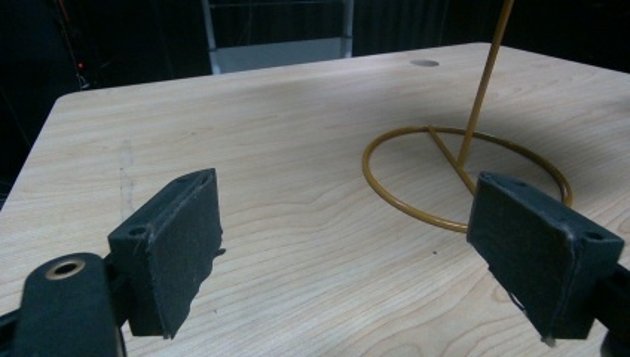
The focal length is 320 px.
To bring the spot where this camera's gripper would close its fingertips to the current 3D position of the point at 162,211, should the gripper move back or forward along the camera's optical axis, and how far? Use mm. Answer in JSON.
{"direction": "back", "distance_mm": 42}

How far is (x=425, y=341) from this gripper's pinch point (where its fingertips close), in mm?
87

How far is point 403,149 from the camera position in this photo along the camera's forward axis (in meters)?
0.304

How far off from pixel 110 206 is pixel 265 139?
0.479 ft

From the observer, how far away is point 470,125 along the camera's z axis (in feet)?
0.866

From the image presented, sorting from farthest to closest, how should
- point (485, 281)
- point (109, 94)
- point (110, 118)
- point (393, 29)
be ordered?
point (393, 29)
point (109, 94)
point (110, 118)
point (485, 281)

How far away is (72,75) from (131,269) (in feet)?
5.014

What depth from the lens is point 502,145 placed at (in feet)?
1.015

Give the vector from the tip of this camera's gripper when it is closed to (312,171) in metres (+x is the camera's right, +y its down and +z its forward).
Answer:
(-0.012, -0.013, 0.158)

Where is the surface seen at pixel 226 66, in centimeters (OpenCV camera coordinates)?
(-46.3, -58.9, 168.2)

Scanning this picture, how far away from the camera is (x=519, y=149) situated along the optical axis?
29.8cm

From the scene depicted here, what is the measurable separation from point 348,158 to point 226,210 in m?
0.118

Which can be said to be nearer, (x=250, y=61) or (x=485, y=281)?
(x=485, y=281)

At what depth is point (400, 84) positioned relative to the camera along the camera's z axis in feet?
1.545

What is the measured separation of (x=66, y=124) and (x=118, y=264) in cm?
38.1

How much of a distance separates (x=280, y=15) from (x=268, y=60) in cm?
35.7

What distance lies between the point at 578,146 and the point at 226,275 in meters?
0.339

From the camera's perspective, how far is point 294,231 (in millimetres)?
211

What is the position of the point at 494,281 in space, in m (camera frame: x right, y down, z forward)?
(0.098, 0.057, 0.176)

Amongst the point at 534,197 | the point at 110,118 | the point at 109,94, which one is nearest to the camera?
the point at 534,197

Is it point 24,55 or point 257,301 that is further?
point 24,55

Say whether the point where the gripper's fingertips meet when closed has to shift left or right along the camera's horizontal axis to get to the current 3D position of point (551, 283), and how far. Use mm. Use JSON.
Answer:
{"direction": "right", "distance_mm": 41}

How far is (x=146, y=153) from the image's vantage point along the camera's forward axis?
0.977ft

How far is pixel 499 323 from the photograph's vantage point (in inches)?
6.14

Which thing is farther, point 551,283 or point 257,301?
point 257,301

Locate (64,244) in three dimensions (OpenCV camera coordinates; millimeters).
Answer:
(-157, 41, 201)

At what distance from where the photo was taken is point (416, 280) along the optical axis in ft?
0.584
